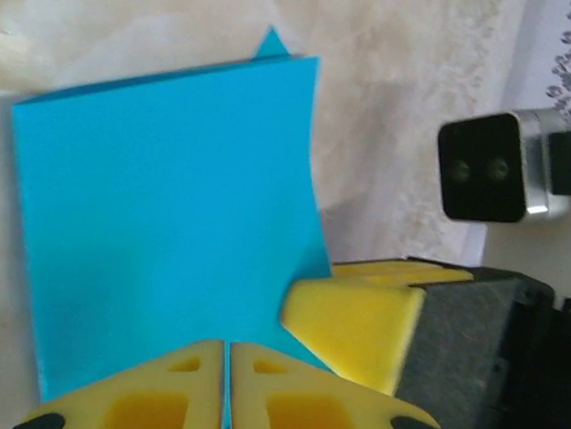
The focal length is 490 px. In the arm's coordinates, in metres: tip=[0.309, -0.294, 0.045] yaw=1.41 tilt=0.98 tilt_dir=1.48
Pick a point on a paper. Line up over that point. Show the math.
Paper: at (160, 221)
Spot straight below the gripper: (132, 318)
Offset right in the image ≈ 0.010 m
Offset up in the image ≈ 0.019 m
Image right, in the arm's axes = (cos(yaw), sin(yaw)) = (cos(1.41), sin(1.41)) = (0.160, 0.987)
Image up, in the arm's axes = (-sin(yaw), cos(yaw)) = (-0.987, 0.160)
Move = offset right × image right + offset up × image up = 0.010 × (0.160, 0.987) + 0.019 × (-0.987, 0.160) = (-0.017, 0.013) m
Goal = tip + move = (0.309, -0.294) + (-0.017, 0.013) = (0.292, -0.281) m
Distance to move = √((-0.017)² + 0.013²) = 0.021 m
Lined up before moving (within 0.02 m)? 0.021 ≥ 0.02, so no
